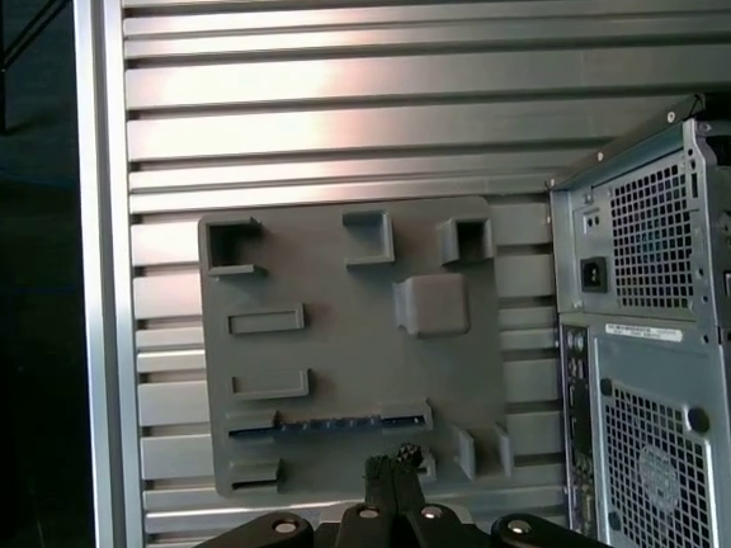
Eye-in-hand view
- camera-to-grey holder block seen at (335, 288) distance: 37 cm.
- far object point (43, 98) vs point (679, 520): Point (43, 98).
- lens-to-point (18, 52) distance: 113 cm.
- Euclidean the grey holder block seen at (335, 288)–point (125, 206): 17 cm.
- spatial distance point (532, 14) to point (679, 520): 36 cm.
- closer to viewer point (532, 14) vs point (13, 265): Point (532, 14).
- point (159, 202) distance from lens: 38 cm.
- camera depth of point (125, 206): 38 cm.
